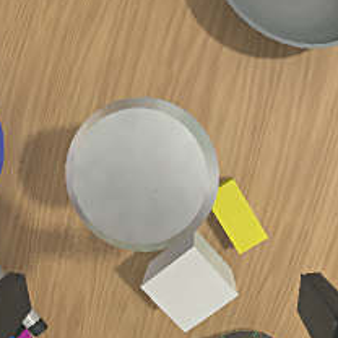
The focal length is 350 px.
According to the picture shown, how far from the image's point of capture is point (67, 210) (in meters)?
0.26

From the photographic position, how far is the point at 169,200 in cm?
11.3

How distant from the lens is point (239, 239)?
0.23 meters

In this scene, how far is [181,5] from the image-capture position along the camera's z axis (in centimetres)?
23.4

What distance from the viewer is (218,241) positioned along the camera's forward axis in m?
0.25
